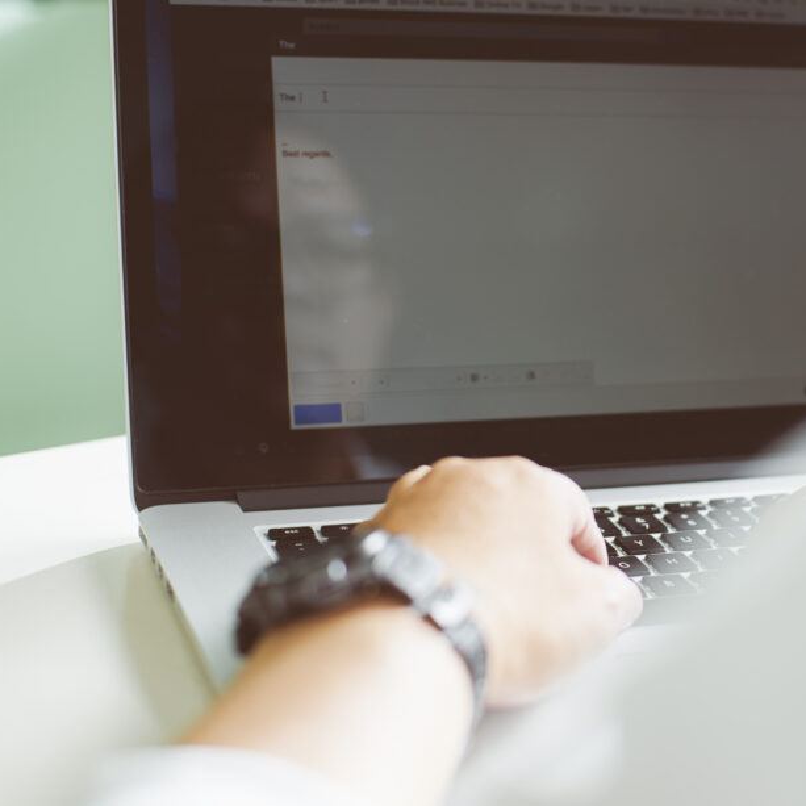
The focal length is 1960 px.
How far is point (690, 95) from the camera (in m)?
0.862
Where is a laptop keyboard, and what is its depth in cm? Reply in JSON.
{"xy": [633, 543], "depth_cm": 76.5}
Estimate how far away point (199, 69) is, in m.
0.790
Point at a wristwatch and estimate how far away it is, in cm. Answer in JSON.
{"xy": [364, 583], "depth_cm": 58.9}
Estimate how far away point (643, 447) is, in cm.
84.8
